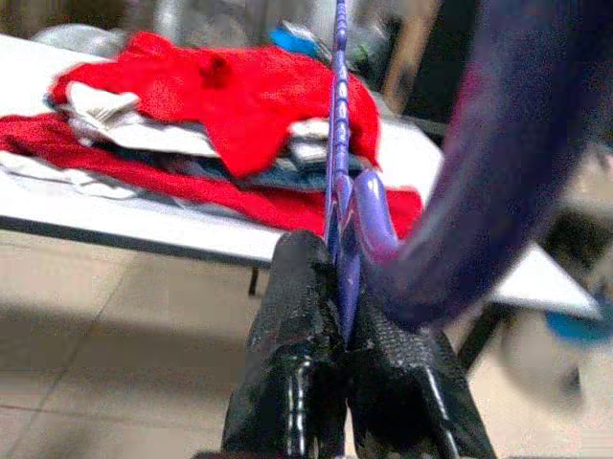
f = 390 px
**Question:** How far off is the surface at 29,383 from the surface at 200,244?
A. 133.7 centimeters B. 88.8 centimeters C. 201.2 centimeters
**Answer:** B

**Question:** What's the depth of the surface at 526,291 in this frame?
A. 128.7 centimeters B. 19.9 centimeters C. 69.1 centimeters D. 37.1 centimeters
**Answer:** D

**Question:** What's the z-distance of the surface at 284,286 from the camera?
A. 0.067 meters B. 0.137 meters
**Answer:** A

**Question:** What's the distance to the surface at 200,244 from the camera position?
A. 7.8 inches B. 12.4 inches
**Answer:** B

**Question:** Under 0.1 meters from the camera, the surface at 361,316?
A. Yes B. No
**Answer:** A

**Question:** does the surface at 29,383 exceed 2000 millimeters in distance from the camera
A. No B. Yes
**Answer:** A

